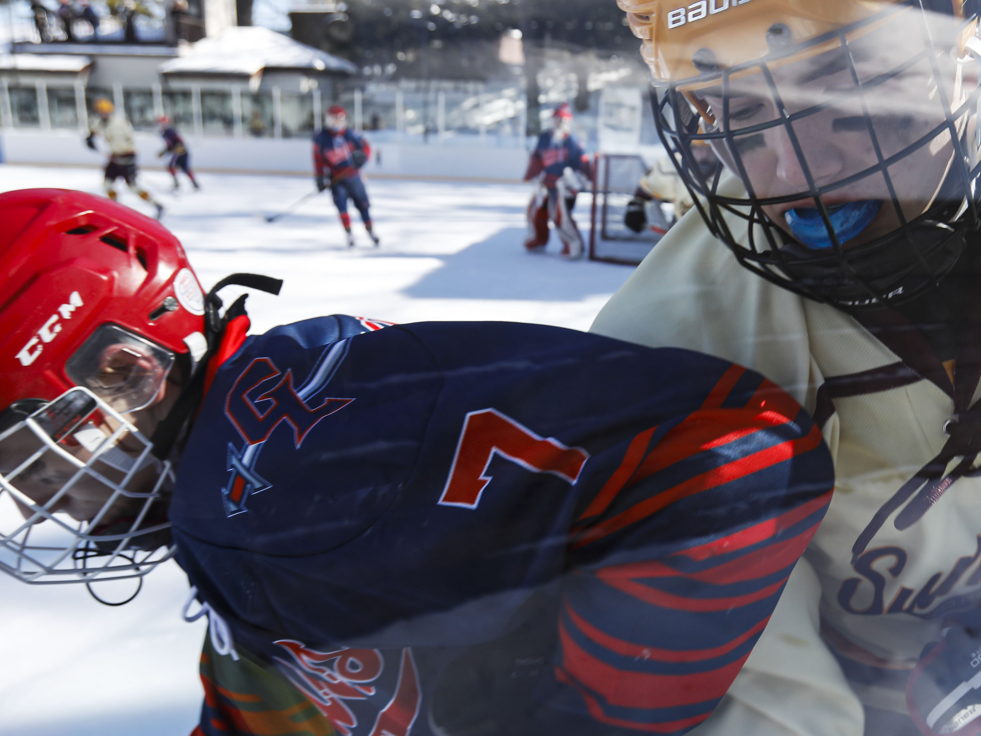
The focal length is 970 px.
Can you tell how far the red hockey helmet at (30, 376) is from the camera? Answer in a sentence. The picture puts the red hockey helmet at (30, 376) at a depth of 29.8in.
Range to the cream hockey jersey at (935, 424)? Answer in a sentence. In camera coordinates, the cream hockey jersey at (935, 424) has a depth of 24.6in.
